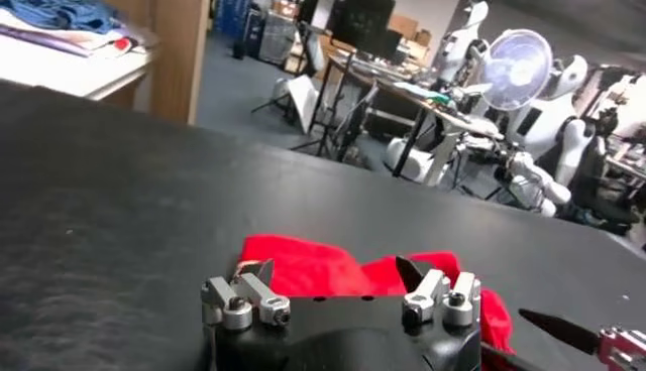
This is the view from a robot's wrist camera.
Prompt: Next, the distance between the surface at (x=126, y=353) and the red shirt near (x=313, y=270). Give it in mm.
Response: About 149 millimetres.

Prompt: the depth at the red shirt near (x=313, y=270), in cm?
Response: About 29.8 centimetres.

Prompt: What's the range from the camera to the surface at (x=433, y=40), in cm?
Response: About 642.8 centimetres.

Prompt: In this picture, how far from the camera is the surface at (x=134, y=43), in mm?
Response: About 832 millimetres.

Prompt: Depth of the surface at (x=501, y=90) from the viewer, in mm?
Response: About 1537 millimetres.

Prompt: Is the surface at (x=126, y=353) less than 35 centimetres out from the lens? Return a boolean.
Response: True

